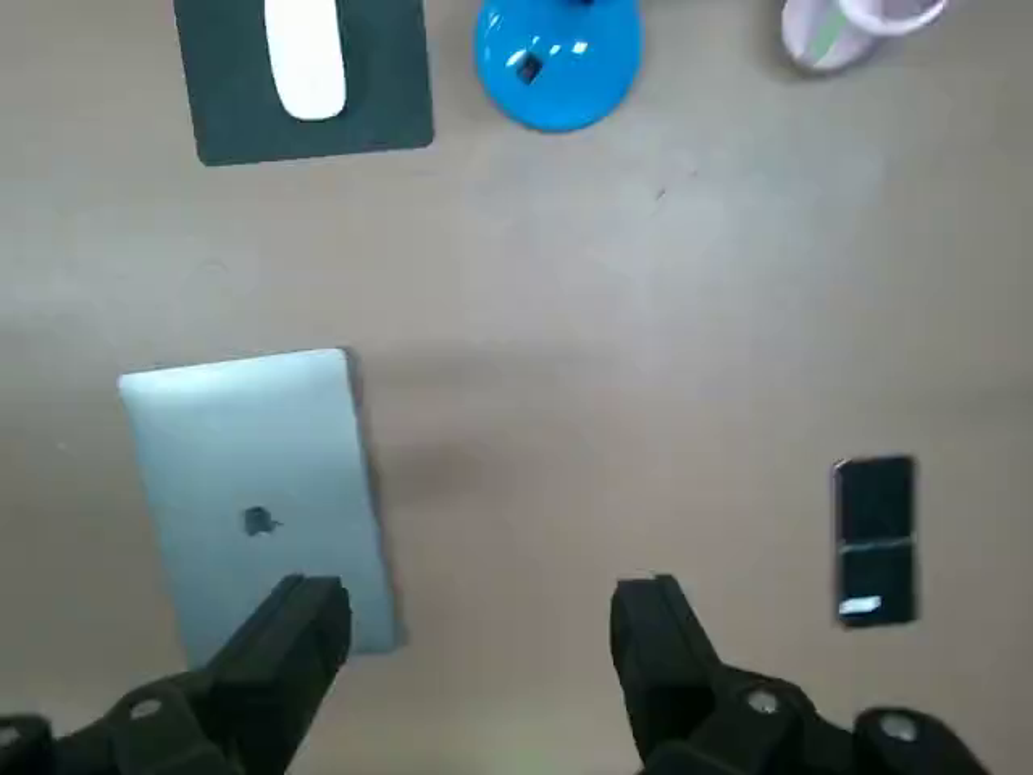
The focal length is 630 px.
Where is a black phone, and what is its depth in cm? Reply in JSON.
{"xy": [874, 488], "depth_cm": 58.2}
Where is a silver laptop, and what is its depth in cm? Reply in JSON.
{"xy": [249, 444], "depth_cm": 57.9}
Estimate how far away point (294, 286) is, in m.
0.558
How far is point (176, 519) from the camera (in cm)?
59.3
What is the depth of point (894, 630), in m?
0.608
